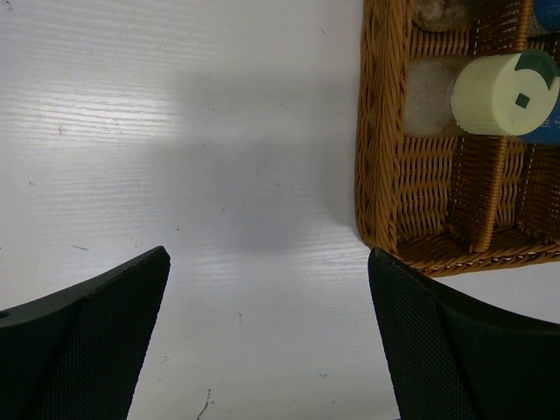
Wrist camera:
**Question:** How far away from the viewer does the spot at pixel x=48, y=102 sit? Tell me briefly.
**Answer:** From the lens, the spot at pixel x=48, y=102 is about 0.236 meters away.

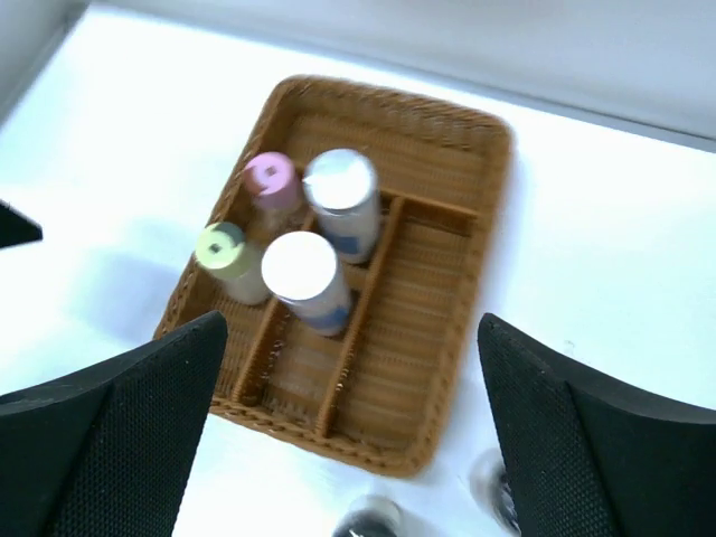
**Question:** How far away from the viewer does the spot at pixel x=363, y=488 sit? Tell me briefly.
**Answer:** From the lens, the spot at pixel x=363, y=488 is about 0.430 meters away.

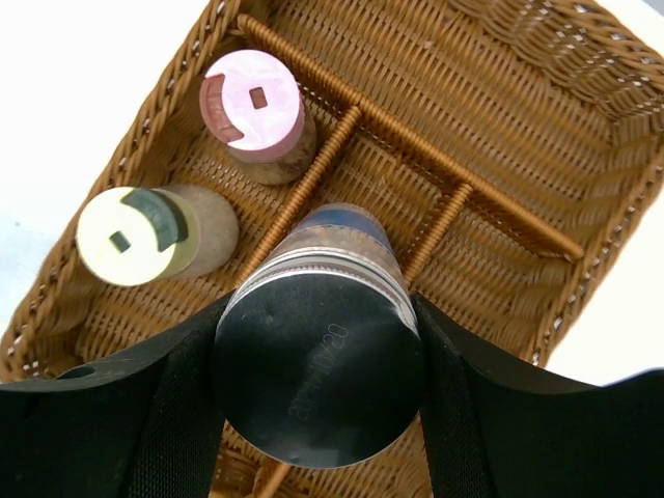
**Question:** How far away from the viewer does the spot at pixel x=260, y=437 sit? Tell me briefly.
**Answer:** From the lens, the spot at pixel x=260, y=437 is about 0.105 meters away.

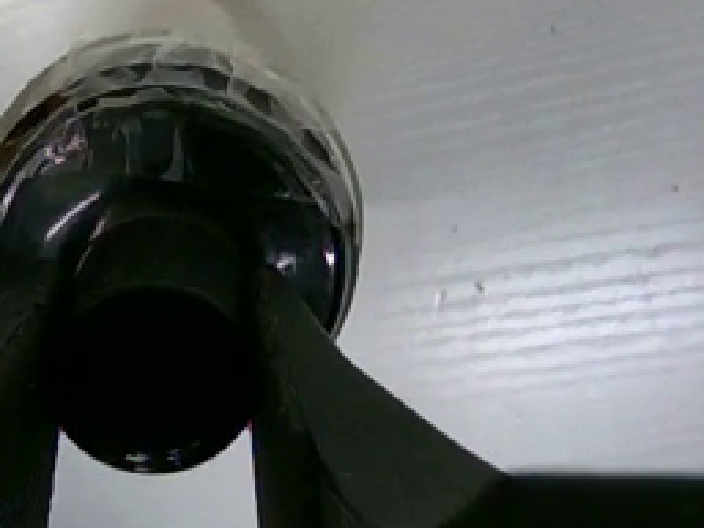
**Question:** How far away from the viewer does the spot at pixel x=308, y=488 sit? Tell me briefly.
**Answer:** From the lens, the spot at pixel x=308, y=488 is about 0.081 meters away.

